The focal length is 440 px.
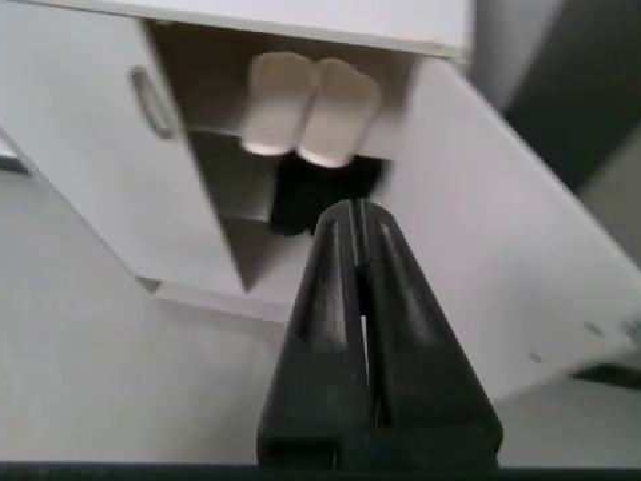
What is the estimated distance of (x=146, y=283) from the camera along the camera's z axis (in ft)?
3.494

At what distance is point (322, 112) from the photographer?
0.637 meters

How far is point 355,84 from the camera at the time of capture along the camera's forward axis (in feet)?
2.101

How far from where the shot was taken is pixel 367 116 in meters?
0.624

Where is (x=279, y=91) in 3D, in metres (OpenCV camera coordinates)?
(-0.060, -0.220, 0.643)

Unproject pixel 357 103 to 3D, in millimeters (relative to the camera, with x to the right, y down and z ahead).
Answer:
(54, -201, 638)

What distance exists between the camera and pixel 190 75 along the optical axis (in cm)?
66.0

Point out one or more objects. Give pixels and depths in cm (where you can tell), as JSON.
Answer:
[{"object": "white slippers", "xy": [306, 108], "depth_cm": 63.4}, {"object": "door", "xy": [502, 267]}]

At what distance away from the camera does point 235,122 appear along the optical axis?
2.098 ft

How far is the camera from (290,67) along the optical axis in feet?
2.070

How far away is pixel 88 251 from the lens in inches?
44.60
